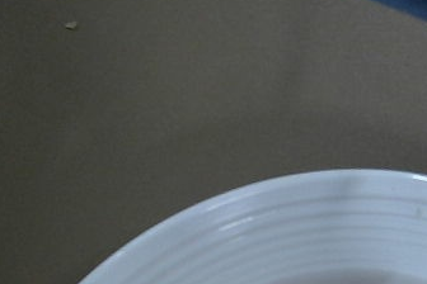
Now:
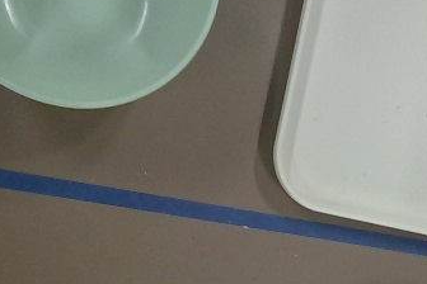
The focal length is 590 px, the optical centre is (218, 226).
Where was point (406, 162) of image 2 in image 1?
out of view
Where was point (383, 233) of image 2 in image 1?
out of view
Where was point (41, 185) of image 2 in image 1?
out of view
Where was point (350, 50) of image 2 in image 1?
out of view
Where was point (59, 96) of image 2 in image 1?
out of view
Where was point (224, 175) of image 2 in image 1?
out of view
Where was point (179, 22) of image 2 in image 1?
out of view
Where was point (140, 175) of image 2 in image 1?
out of view
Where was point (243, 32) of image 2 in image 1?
out of view
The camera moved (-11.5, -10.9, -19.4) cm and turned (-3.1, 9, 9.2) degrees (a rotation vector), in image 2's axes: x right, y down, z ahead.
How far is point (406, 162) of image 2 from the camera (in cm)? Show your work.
Match in image 1: out of view, so can't triangulate
Depth ≈ 37.9 cm
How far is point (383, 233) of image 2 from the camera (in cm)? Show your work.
Match in image 1: out of view, so can't triangulate
Depth ≈ 38.1 cm
